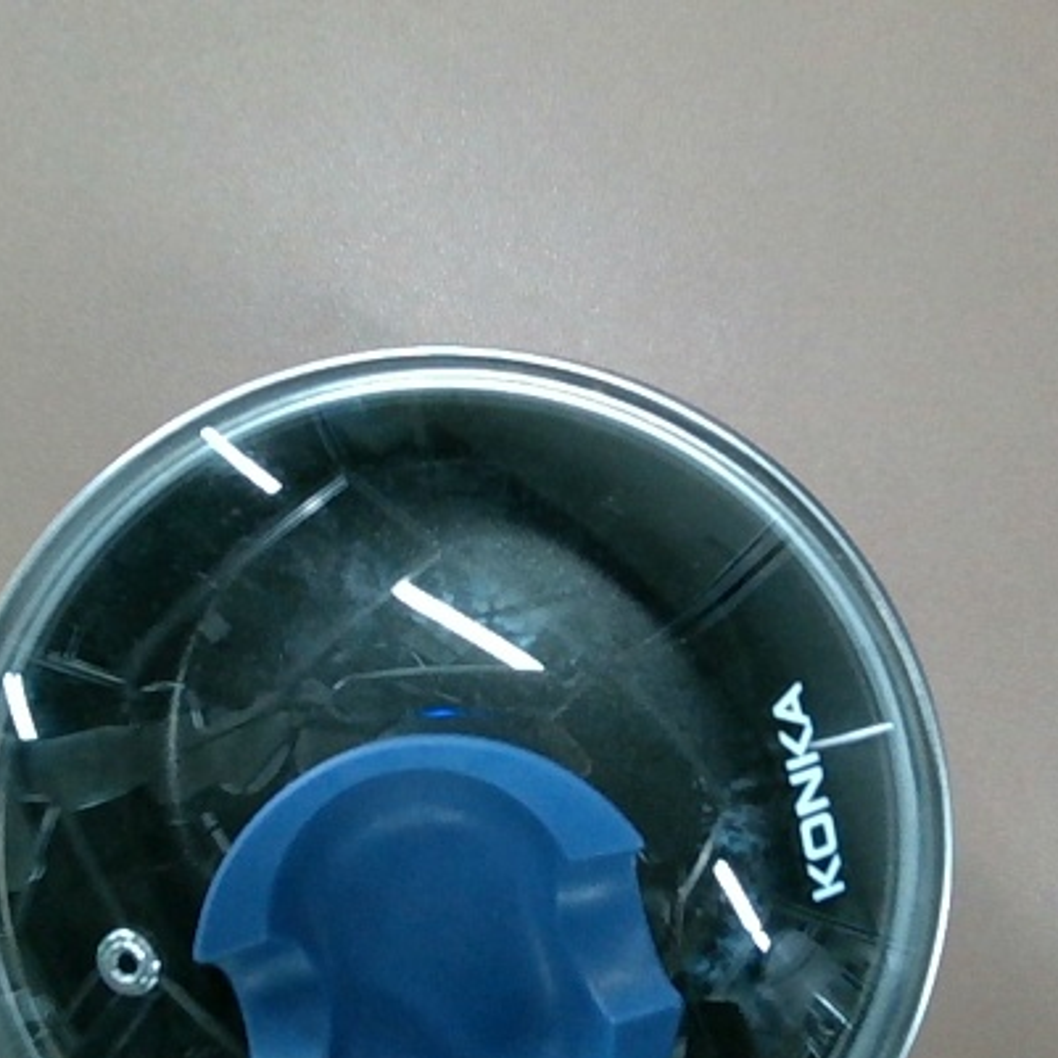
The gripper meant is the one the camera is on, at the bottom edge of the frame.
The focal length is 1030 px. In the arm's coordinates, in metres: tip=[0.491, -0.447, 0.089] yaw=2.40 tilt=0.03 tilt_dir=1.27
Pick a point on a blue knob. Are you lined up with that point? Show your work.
Blue knob: at (423, 924)
Where the gripper would land: (429, 1031)
Error right in the image ≈ 0.001 m
Error up in the image ≈ 0.028 m
Image right, in the arm's axes = (cos(yaw), sin(yaw)) = (cos(2.40), sin(2.40)) = (-0.737, 0.675)
Image up, in the arm's axes = (-sin(yaw), cos(yaw)) = (-0.675, -0.737)
Move = error right × image right + error up × image up = 0.001 × (-0.737, 0.675) + 0.028 × (-0.675, -0.737) = (-0.020, -0.020) m
Target = tip + move = (0.491, -0.447) + (-0.020, -0.020) = (0.471, -0.467) m
Distance to move = √((-0.020)² + (-0.020)²) = 0.028 m
Lined up (within 0.02 m)? 0.028 ≥ 0.02, so no
